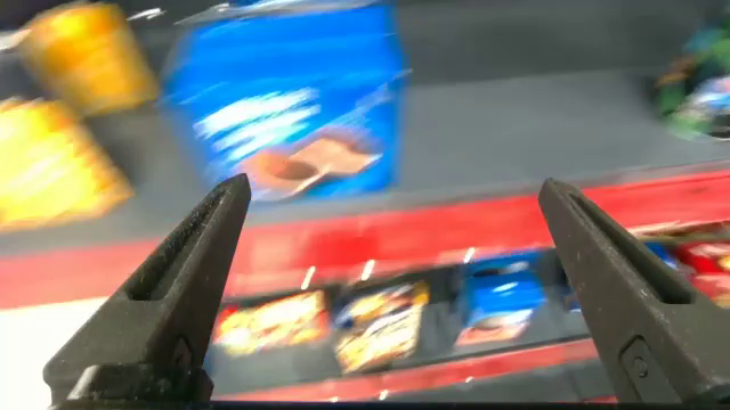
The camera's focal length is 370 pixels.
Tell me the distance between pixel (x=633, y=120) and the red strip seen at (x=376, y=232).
Roughly 232 mm.

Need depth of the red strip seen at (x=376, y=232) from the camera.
Roughly 254 mm.

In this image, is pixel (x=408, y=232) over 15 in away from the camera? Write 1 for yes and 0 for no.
0

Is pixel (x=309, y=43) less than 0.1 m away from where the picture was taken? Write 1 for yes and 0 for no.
0

